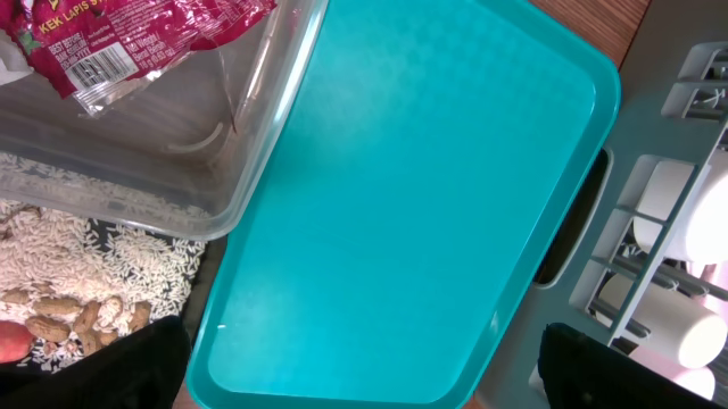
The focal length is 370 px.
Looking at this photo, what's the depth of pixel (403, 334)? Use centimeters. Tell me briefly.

Roughly 37.3cm.

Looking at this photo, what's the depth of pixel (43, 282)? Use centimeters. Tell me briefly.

Roughly 24.6cm.

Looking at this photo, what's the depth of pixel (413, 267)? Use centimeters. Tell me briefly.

Roughly 35.1cm.

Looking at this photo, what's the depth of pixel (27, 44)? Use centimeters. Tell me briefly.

Roughly 18.5cm.

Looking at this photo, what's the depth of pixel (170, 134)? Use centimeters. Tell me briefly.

Roughly 25.1cm.

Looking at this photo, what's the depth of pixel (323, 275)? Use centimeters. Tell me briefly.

Roughly 32.4cm.

